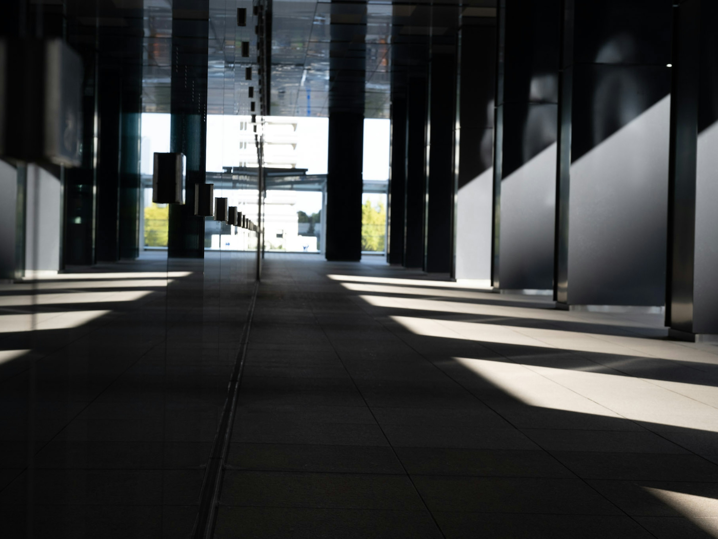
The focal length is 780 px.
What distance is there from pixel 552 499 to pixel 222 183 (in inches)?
126

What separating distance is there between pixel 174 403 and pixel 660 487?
2688mm

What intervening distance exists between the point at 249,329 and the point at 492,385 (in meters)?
4.31

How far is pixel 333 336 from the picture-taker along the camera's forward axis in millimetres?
9881

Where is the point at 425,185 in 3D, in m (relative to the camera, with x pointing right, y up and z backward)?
(2.31, 2.90, -27.01)

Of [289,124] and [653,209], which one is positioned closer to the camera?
[653,209]

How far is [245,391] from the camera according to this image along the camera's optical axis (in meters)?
6.13

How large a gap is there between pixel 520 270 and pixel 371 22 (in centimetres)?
840

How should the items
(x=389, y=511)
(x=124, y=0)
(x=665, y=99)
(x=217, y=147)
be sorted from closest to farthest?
(x=124, y=0) → (x=389, y=511) → (x=217, y=147) → (x=665, y=99)

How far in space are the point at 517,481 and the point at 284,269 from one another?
2460 cm

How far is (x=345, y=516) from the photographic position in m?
3.42

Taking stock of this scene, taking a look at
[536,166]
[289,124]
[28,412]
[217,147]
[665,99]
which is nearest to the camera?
[28,412]

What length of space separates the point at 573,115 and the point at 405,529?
38.9 feet

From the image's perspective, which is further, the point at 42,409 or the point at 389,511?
the point at 389,511

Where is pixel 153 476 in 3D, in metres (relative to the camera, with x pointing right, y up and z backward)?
(-0.51, -0.51, -1.93)

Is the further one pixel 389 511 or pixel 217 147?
pixel 217 147

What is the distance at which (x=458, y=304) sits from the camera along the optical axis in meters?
15.0

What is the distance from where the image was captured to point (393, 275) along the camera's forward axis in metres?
25.7

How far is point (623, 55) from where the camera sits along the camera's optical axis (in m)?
13.8

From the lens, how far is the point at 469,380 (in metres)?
6.93

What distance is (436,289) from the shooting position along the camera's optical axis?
64.0 ft

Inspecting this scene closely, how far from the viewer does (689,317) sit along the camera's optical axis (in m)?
10.2

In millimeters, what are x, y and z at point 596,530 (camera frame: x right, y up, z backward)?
(1012, -1112, -3333)
